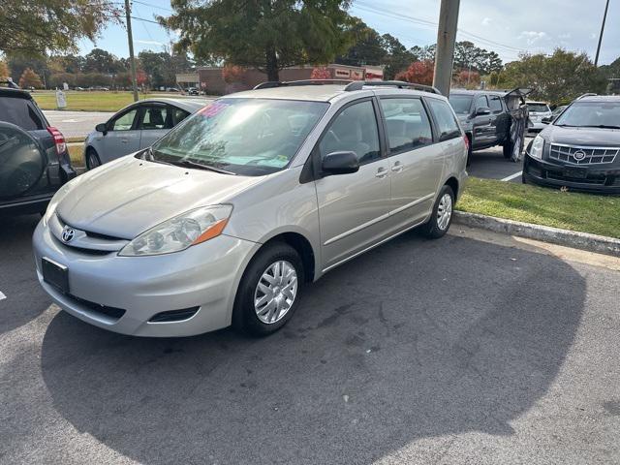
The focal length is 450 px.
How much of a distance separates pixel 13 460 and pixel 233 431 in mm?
1070

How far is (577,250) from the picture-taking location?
17.6ft

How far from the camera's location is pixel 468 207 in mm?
6441

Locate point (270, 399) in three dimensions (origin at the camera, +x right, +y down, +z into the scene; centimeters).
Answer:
(-23, 99, 268)

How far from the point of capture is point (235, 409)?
8.50ft

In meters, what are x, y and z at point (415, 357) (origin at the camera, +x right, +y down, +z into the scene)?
(0.73, 0.87, 3.13)

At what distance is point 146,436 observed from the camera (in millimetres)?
2377

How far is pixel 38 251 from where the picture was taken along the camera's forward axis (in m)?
3.17

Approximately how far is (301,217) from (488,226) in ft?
11.9

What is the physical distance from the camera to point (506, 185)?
7867 mm

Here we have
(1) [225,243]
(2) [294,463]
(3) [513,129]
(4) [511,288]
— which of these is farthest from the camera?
(3) [513,129]

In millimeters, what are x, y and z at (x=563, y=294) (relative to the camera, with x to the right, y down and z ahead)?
(2353, 571, 4180)

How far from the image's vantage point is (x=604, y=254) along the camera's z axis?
5.25 m

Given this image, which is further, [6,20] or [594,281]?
[6,20]

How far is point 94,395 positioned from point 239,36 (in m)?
12.7

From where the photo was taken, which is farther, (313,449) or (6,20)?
(6,20)

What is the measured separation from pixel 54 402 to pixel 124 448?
2.03 ft

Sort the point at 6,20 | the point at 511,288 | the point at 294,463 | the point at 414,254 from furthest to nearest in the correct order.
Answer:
the point at 6,20
the point at 414,254
the point at 511,288
the point at 294,463

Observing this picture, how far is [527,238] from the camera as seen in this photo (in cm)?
570

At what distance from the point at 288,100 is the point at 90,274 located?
223 centimetres

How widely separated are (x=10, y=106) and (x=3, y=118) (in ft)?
0.65

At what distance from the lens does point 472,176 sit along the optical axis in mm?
9461

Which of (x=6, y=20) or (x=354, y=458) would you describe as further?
(x=6, y=20)
